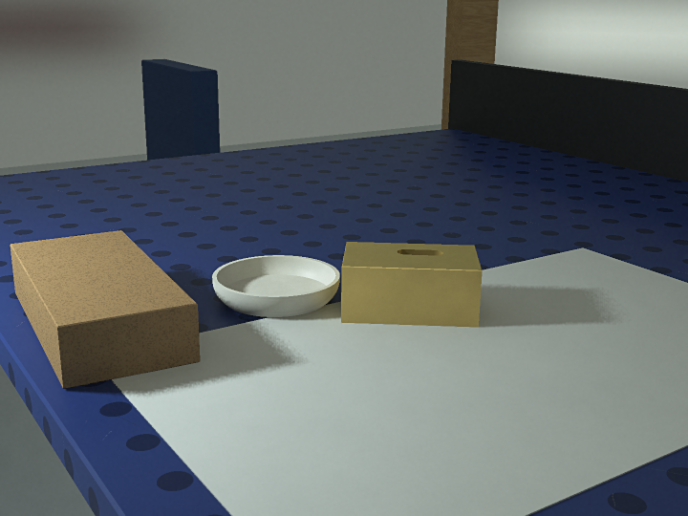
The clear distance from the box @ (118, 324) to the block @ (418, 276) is 12 centimetres.
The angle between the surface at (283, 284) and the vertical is 90 deg.
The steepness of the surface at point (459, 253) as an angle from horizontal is 0 deg.
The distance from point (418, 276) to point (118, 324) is 22 centimetres.
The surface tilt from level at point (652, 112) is 90 deg.
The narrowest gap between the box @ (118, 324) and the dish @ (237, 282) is 5 centimetres.
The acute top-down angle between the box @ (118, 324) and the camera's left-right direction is 62 deg.
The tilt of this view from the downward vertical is 72 deg.
